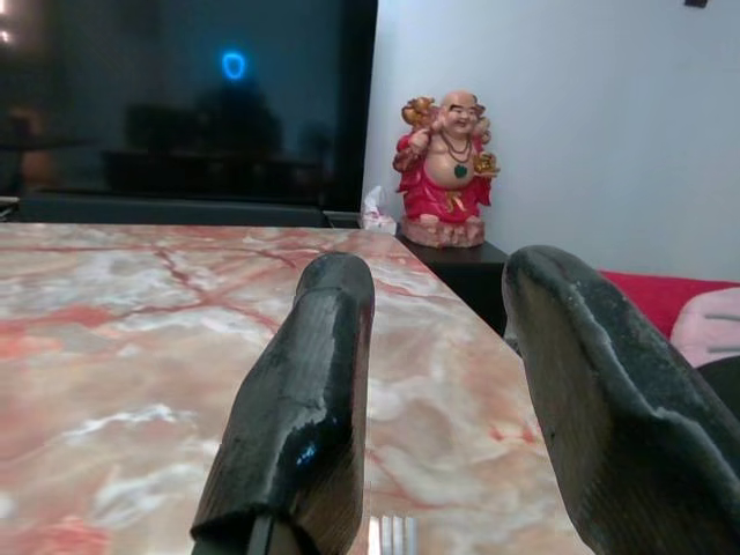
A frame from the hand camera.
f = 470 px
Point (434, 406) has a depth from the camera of 0.358 meters.
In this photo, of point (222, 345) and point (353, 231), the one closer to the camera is point (222, 345).
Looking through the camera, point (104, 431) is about 0.301 meters away.
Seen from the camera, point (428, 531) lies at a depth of 0.249 meters.
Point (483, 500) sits 0.272 meters from the camera.
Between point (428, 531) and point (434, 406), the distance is 0.117 meters.
